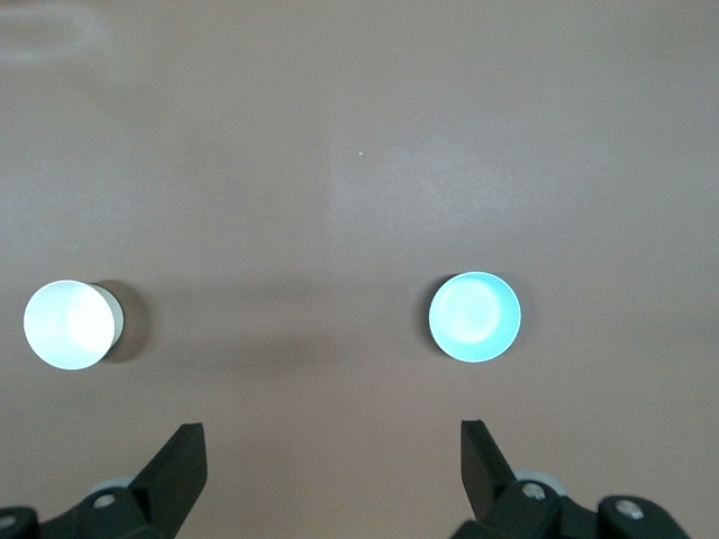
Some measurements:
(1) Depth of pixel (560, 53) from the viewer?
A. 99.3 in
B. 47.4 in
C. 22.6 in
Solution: C. 22.6 in
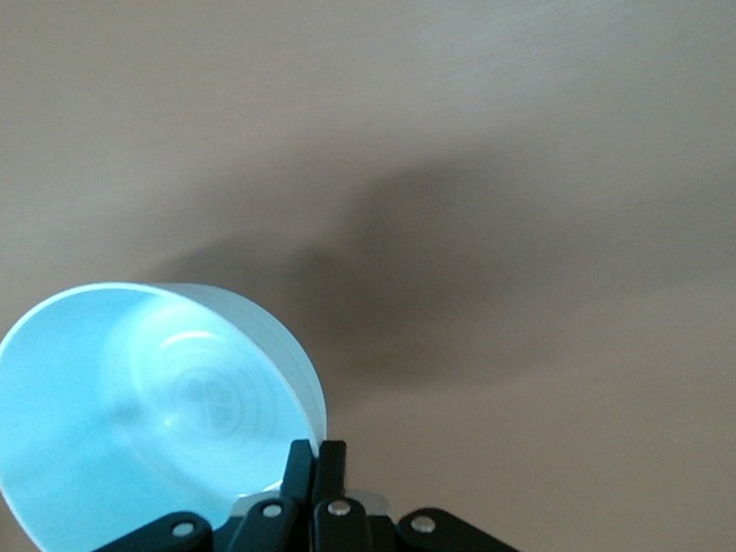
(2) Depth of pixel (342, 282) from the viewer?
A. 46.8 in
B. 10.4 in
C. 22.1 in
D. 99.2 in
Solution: B. 10.4 in
